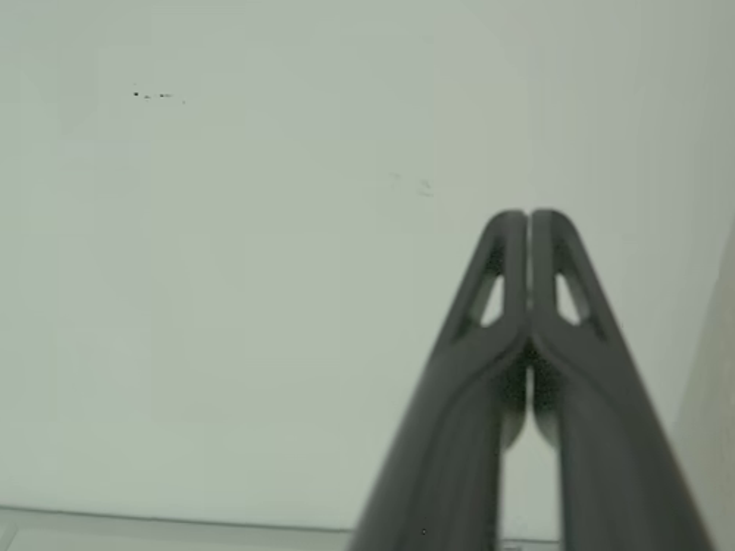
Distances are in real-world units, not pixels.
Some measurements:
Q: distance between point column 331, row 204 and point column 122, row 387?
~36.6 centimeters
Find the depth of point column 331, row 204.
~69.1 centimeters
What distance separates point column 3, row 329 from the camera?
~87.6 centimeters
Which of point column 434, row 99 or point column 343, row 426 is the shorter distance from the camera?
point column 434, row 99
How far is point column 44, row 268 from where the picture was taken?
~81.1 centimeters
Depth check: is point column 83, row 157 in front of point column 122, row 387 from the camera's point of view? Answer yes or no.
yes
